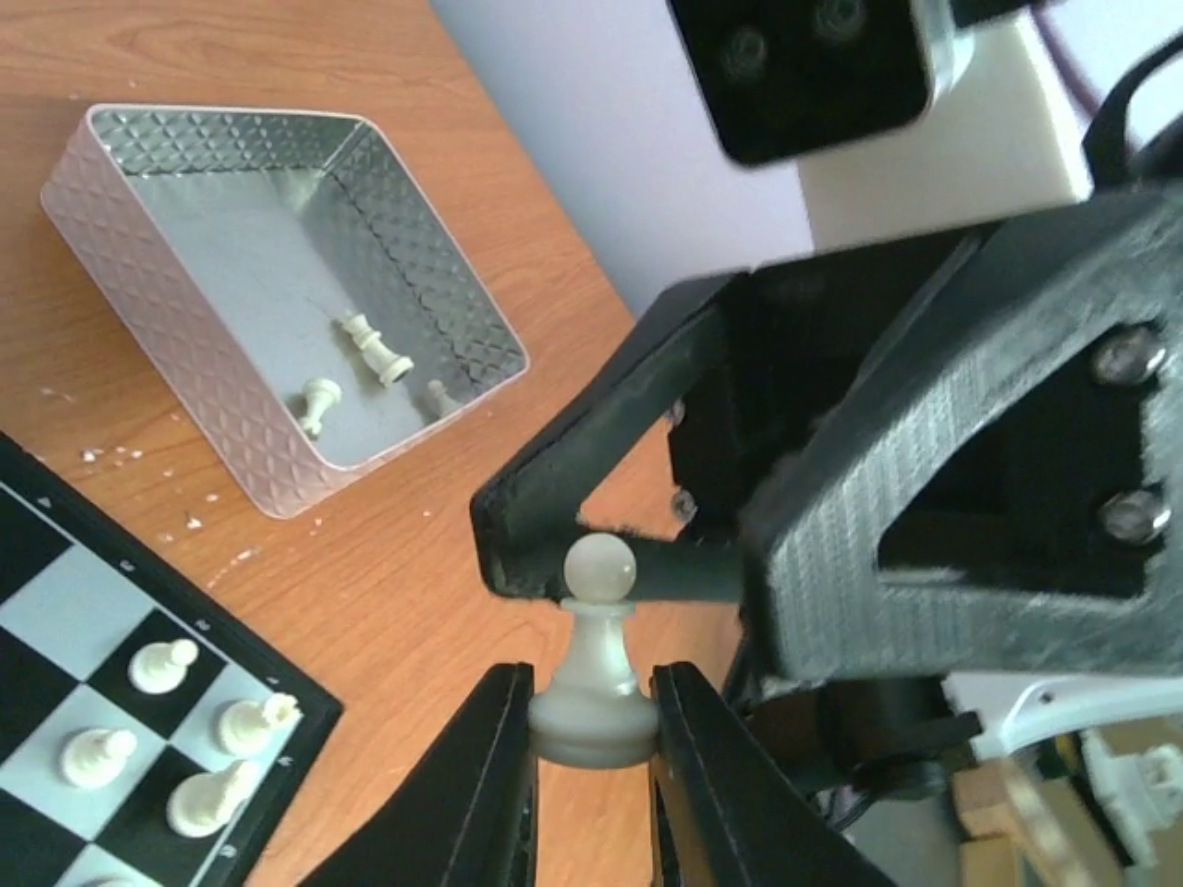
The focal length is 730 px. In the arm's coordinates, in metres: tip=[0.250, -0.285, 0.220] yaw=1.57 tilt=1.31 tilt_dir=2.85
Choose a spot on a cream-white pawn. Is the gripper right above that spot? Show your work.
Cream-white pawn: pixel (596, 638)
Spot straight below the gripper: (595, 710)
Gap right in the image ≈ -0.015 m
Gap up in the image ≈ -0.001 m
Image right, in the arm's axes = (cos(yaw), sin(yaw)) = (cos(1.57), sin(1.57)) = (0.001, 1.000)
Image up, in the arm's axes = (-sin(yaw), cos(yaw)) = (-1.000, 0.001)
Move = gap right · image right + gap up · image up = -0.015 · (0.001, 1.000) + (-0.001) · (-1.000, 0.001) = (0.001, -0.015) m
Target = tip + move = (0.250, -0.285) + (0.001, -0.015) = (0.251, -0.300) m
Length of the move = √(0.001² + (-0.015)²) = 0.015 m
Lined up (within 0.02 m)? 0.015 < 0.02, so yes
